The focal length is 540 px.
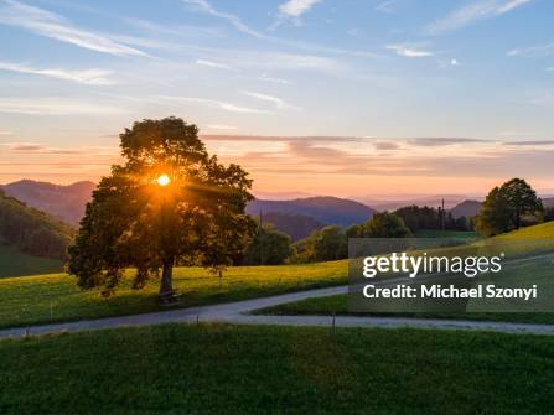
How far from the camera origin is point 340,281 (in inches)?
1691

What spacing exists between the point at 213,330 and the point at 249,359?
4016 millimetres

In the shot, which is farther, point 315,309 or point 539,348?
point 315,309

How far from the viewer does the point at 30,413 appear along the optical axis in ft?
64.7

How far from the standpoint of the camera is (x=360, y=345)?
23836 mm

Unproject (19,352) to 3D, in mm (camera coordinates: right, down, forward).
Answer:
(-11960, 6726, 25150)

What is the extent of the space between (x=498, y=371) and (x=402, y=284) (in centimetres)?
1849

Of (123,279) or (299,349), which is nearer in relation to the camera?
(299,349)

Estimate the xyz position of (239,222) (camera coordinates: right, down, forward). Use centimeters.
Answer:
(-268, 108, 3872)

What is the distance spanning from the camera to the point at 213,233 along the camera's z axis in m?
38.0

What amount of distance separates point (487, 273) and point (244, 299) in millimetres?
20182

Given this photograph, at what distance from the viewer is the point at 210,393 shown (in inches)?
795

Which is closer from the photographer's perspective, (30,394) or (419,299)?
(30,394)

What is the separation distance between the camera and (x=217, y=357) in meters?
23.1

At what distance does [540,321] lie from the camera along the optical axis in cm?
2793

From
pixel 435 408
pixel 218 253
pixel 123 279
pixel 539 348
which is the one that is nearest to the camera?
pixel 435 408

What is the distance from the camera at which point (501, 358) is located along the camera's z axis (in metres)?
21.9

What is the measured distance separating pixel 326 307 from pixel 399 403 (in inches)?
529

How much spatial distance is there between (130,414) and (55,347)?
8205 mm

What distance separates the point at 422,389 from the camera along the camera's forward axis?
1969 centimetres

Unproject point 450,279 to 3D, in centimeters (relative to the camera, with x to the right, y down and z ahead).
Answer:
(1341, 556, 4152)

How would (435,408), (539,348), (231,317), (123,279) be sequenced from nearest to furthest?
(435,408), (539,348), (231,317), (123,279)

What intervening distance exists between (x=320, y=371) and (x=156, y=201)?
62.5 feet
